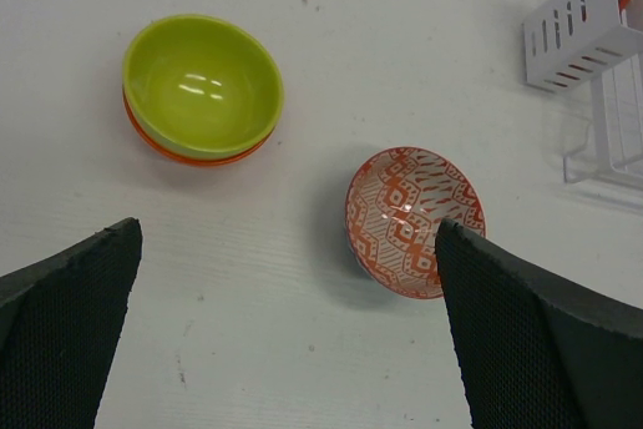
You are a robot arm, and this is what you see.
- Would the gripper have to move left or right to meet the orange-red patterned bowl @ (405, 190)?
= right
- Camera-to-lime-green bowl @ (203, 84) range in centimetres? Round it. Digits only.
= 38
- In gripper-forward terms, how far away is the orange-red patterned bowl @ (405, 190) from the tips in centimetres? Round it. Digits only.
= 18
